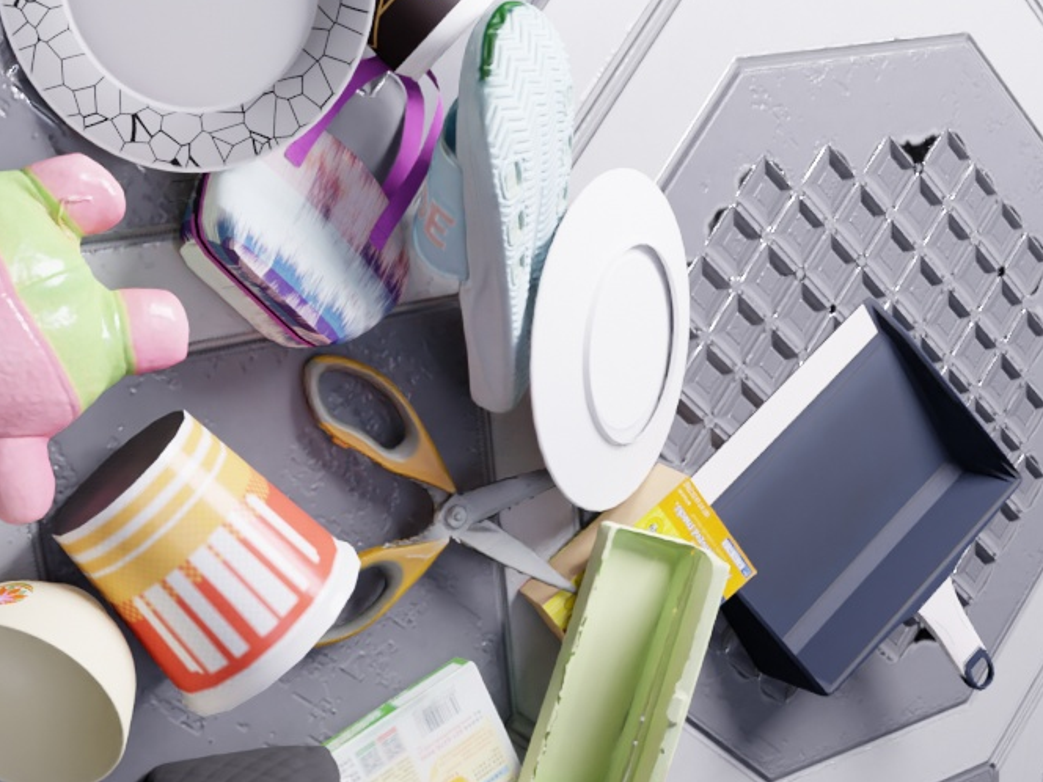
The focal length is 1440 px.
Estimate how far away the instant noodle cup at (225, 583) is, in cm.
76.9
